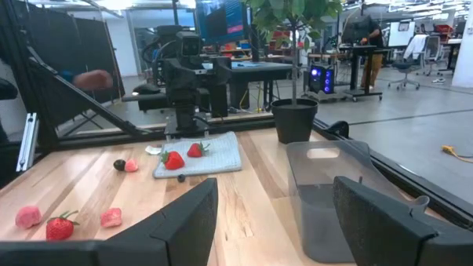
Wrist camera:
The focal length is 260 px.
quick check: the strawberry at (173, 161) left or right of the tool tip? left
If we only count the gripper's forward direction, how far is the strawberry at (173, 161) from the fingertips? 37.5 cm
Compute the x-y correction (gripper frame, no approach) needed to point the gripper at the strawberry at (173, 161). 16.8 cm left; 16.2 cm down
